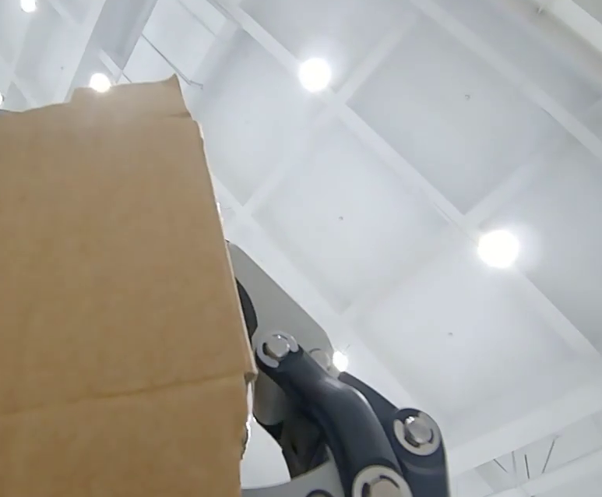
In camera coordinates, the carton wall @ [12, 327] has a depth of 0.06 metres.
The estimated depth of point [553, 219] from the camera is 5.00 metres.
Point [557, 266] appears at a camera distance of 5.14 metres.
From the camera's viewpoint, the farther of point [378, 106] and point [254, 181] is point [254, 181].
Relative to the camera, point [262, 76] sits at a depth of 5.60 metres.
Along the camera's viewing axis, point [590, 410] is 5.22 metres out.
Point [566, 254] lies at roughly 5.06 metres from the camera.
